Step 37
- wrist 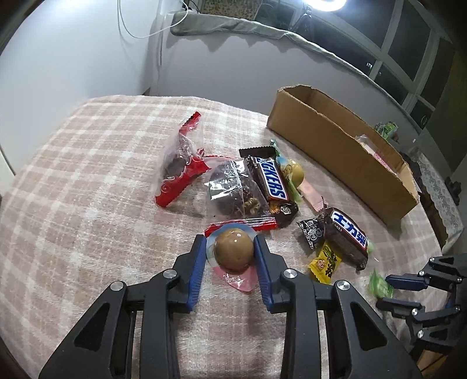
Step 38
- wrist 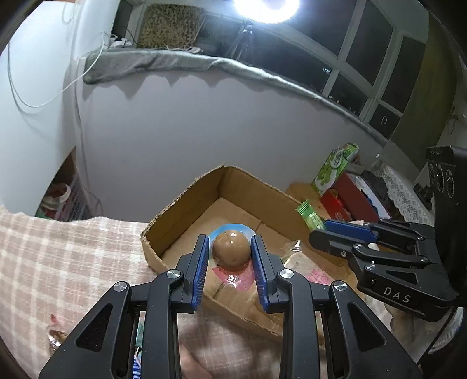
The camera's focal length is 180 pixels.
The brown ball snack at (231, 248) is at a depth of 10.7 cm.
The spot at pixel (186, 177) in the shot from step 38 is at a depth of 69.4 cm.
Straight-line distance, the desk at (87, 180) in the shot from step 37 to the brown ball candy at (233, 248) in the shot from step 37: 14.7 cm.
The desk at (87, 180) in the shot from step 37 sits 13.1 cm from the camera.
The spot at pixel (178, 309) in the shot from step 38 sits 6.5 cm from the camera.
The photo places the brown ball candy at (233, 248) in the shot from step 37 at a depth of 10.9 cm.
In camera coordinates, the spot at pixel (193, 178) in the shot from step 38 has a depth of 70.1 cm.
